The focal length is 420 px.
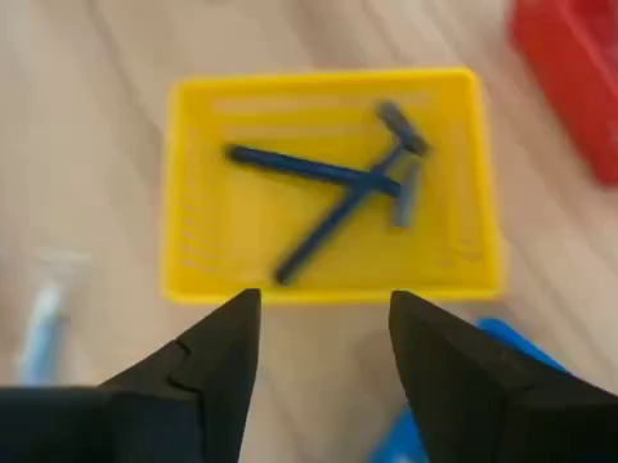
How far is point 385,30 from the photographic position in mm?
278

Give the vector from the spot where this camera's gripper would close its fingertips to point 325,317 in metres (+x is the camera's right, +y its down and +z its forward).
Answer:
(0.002, 0.030, 0.129)

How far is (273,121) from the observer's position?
0.240 m

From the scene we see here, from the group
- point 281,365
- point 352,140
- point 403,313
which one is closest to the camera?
point 403,313

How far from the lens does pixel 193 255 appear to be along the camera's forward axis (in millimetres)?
212

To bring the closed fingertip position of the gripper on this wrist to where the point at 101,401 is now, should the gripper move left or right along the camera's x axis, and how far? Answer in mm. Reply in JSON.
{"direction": "left", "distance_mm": 24}

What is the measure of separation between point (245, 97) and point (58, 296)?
6.39 inches

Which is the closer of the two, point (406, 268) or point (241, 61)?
point (406, 268)

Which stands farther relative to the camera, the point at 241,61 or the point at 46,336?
the point at 241,61

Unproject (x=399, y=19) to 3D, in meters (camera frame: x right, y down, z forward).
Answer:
(0.060, -0.141, 0.279)

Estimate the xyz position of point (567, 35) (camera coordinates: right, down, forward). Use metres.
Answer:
(0.136, -0.104, 0.224)

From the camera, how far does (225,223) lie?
0.815 feet

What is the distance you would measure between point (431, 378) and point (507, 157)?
0.211m

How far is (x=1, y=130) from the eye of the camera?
26.7cm

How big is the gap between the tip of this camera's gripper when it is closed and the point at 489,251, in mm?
108

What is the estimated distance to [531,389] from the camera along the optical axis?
0.062 meters

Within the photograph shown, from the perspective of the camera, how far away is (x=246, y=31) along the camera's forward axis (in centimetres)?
27.9

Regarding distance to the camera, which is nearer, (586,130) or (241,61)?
(586,130)

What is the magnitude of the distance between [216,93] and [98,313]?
0.145 metres

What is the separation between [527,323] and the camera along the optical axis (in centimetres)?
23.6

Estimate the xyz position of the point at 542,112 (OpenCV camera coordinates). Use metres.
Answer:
(0.145, -0.074, 0.263)

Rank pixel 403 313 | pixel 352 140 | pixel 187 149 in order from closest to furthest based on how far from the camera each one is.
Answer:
pixel 403 313, pixel 187 149, pixel 352 140

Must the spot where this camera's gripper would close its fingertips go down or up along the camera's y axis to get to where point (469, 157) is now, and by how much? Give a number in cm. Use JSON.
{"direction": "up", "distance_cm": 5.5}

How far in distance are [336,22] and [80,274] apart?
23.1 cm

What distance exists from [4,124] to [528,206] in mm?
338

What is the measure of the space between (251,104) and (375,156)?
3.16 inches

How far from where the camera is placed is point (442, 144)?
23.3 centimetres
